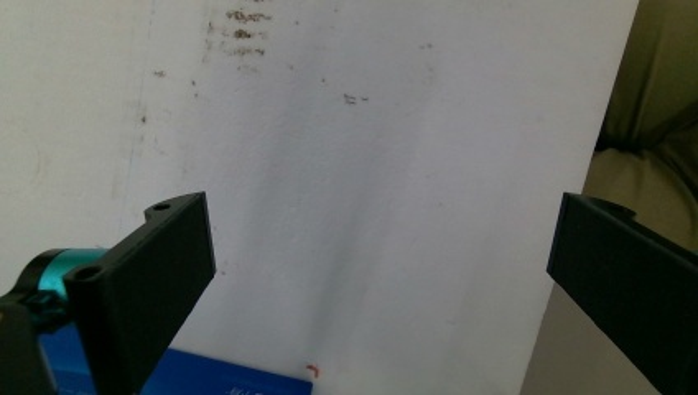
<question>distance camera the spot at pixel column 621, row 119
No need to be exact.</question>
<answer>Approx. 380 millimeters</answer>
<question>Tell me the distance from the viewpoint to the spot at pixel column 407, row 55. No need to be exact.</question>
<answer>Approx. 227 millimeters</answer>
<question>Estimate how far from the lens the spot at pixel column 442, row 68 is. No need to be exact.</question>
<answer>Approx. 227 millimeters</answer>
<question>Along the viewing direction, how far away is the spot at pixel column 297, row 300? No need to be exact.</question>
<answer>Approx. 244 millimeters</answer>
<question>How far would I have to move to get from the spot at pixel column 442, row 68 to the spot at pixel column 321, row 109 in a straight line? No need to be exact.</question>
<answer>Approx. 81 millimeters</answer>
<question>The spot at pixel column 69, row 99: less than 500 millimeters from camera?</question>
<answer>Yes</answer>
